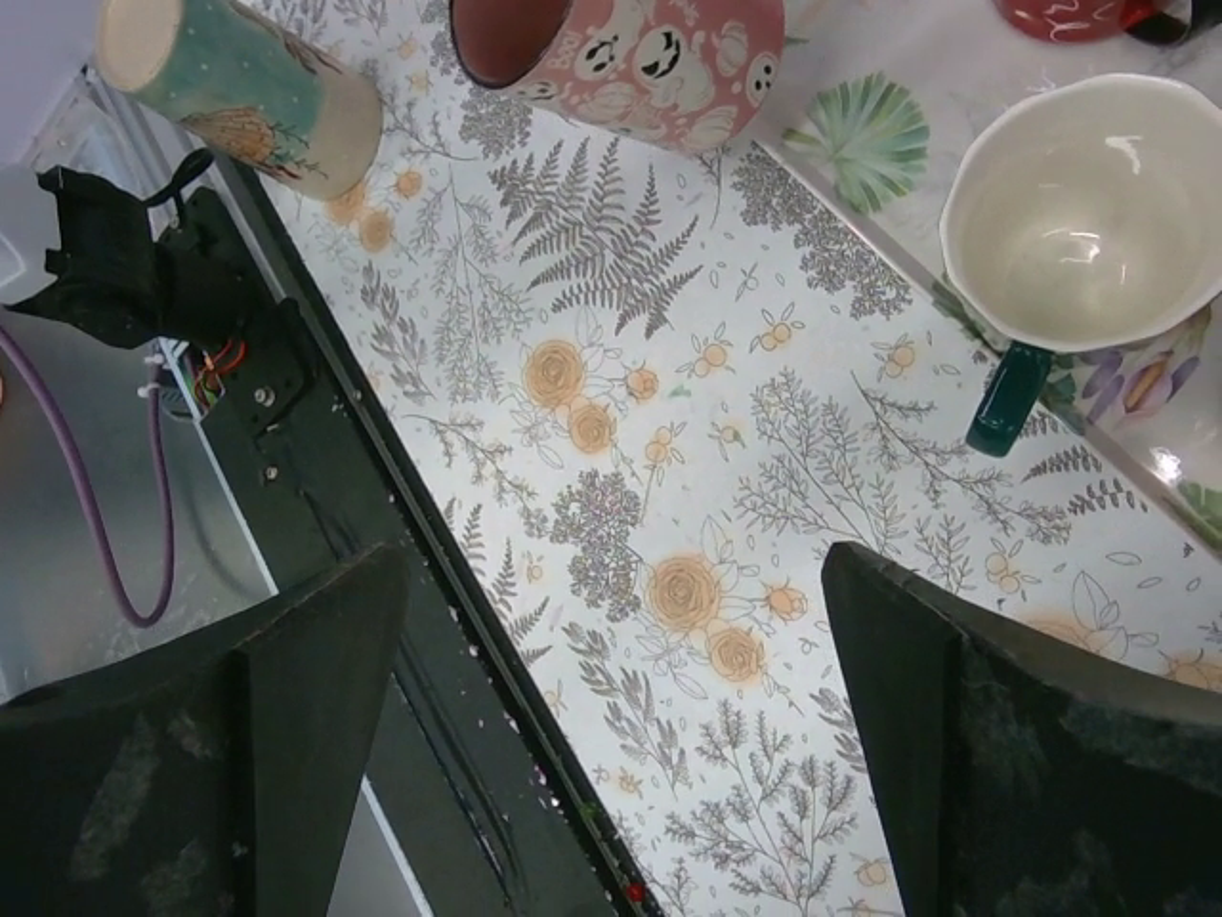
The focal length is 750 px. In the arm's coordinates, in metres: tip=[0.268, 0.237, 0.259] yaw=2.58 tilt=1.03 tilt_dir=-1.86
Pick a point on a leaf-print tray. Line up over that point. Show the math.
Leaf-print tray: pixel (871, 115)
Spot straight below the gripper: (820, 549)
Offset right in the image ≈ 0.036 m
Offset up in the image ≈ 0.212 m
Image right, in the arm's axes = (cos(yaw), sin(yaw)) = (cos(2.58), sin(2.58)) = (-0.846, 0.533)
Image up, in the arm's axes = (-sin(yaw), cos(yaw)) = (-0.533, -0.846)
Move = offset right × image right + offset up × image up = 0.036 × (-0.846, 0.533) + 0.212 × (-0.533, -0.846) = (-0.143, -0.160) m
New position = tip + move = (0.268, 0.237) + (-0.143, -0.160) = (0.125, 0.077) m
Length of the move = √((-0.143)² + (-0.160)²) = 0.215 m
Lined up before the move (within 0.02 m)? 0.215 ≥ 0.02, so no
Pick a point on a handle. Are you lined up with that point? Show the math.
Handle: pixel (1020, 377)
Spot straight below the gripper: (820, 549)
Offset right in the image ≈ 0.086 m
Offset up in the image ≈ 0.057 m
Image right, in the arm's axes = (cos(yaw), sin(yaw)) = (cos(2.58), sin(2.58)) = (-0.846, 0.533)
Image up, in the arm's axes = (-sin(yaw), cos(yaw)) = (-0.533, -0.846)
Move = offset right × image right + offset up × image up = 0.086 × (-0.846, 0.533) + 0.057 × (-0.533, -0.846) = (-0.103, -0.002) m
New position = tip + move = (0.268, 0.237) + (-0.103, -0.002) = (0.165, 0.235) m
Length of the move = √((-0.103)² + (-0.002)²) = 0.103 m
Lined up (within 0.02 m)? 0.103 ≥ 0.02, so no
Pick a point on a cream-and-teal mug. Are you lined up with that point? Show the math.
Cream-and-teal mug: pixel (264, 96)
Spot straight below the gripper: (820, 549)
Offset right in the image ≈ -0.292 m
Offset up in the image ≈ 0.264 m
Image right, in the arm's axes = (cos(yaw), sin(yaw)) = (cos(2.58), sin(2.58)) = (-0.846, 0.533)
Image up, in the arm's axes = (-sin(yaw), cos(yaw)) = (-0.533, -0.846)
Move = offset right × image right + offset up × image up = -0.292 × (-0.846, 0.533) + 0.264 × (-0.533, -0.846) = (0.106, -0.379) m
New position = tip + move = (0.268, 0.237) + (0.106, -0.379) = (0.374, -0.142) m
Length of the move = √(0.106² + (-0.379)²) = 0.394 m
Lined up (within 0.02 m)? 0.394 ≥ 0.02, so no
